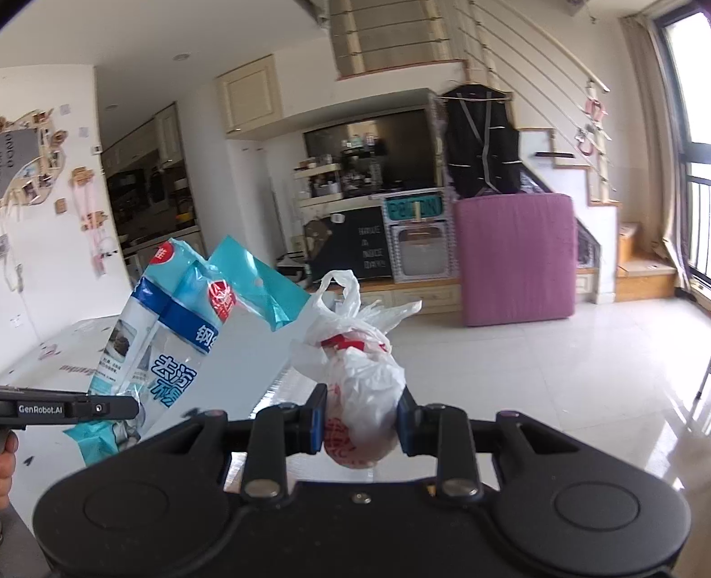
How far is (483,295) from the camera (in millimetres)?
1893

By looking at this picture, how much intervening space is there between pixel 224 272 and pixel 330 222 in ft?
6.824

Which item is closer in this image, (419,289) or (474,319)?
(474,319)

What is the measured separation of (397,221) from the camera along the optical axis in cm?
209.9

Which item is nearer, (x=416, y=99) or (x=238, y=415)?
(x=238, y=415)

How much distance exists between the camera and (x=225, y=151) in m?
2.194

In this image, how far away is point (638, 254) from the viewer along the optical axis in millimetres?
1989

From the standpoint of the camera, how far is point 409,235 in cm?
211.2

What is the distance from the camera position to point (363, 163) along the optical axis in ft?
7.324

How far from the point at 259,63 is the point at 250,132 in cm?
52.5

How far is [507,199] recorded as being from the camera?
68.11 inches

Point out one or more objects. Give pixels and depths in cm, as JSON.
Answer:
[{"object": "purple cabinet", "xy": [514, 257], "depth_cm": 178.4}]

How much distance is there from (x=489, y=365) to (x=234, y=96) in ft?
7.851

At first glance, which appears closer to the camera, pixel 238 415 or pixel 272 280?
pixel 272 280

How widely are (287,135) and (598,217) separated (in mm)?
2395

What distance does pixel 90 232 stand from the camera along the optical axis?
1.197 m

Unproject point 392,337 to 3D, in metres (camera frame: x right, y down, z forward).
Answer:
(0.232, 0.297, 2.068)

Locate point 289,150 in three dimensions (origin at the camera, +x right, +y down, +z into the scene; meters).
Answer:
(-0.543, -1.143, 2.568)
